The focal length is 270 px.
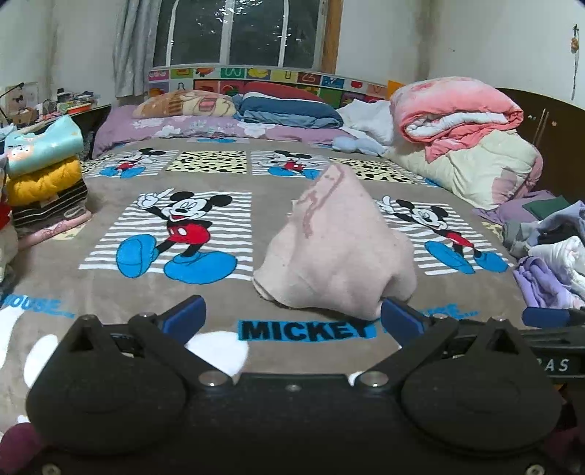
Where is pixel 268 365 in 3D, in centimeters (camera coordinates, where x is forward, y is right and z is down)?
(26.6, -2.8, 13.9)

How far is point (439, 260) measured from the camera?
48.0 cm

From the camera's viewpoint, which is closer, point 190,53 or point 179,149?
point 179,149

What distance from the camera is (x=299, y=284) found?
32.5 centimetres

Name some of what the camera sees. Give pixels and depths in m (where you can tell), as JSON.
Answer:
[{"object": "window", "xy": [241, 32]}, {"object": "Mickey Mouse blanket", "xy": [182, 233], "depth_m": 0.466}, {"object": "pink garment", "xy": [340, 252], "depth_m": 0.316}]

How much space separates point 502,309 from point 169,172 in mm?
906

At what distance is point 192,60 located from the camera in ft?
4.790

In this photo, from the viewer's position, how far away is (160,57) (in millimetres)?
1378

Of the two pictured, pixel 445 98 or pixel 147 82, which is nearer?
pixel 445 98

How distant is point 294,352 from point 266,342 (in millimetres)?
34

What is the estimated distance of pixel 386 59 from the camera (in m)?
1.627

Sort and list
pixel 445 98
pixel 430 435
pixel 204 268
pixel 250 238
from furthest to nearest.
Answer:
pixel 445 98 > pixel 250 238 > pixel 204 268 > pixel 430 435

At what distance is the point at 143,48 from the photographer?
1.256m

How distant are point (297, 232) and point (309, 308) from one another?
102 millimetres

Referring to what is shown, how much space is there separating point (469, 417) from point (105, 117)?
2114mm

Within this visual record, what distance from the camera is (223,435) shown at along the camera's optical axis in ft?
0.135

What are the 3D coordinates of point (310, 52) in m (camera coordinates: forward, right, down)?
(1.614, 0.117, -1.292)

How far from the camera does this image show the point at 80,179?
0.437 meters
